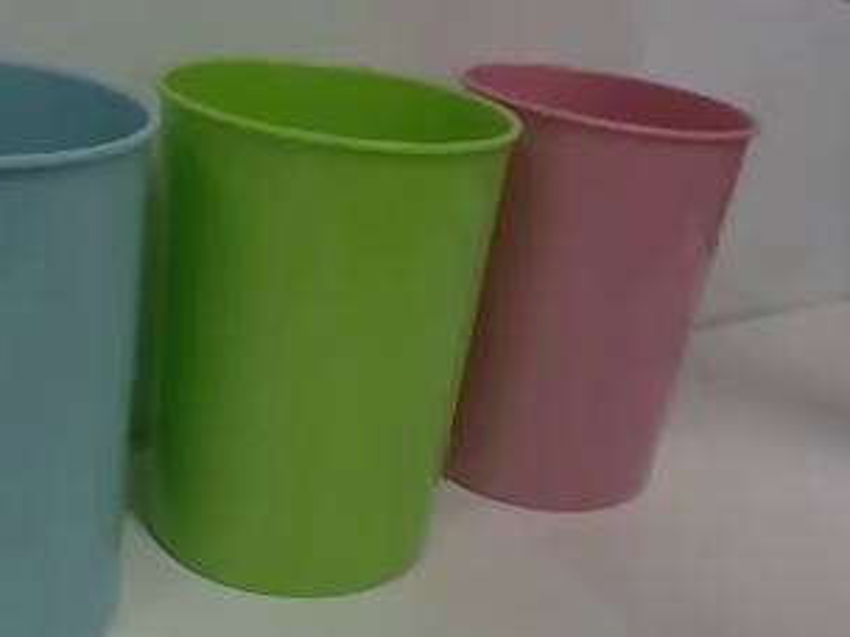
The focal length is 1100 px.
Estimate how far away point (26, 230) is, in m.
0.349
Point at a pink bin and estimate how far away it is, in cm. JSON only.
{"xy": [591, 283], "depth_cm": 56.0}
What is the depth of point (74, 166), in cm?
35.0
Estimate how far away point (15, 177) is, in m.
0.337
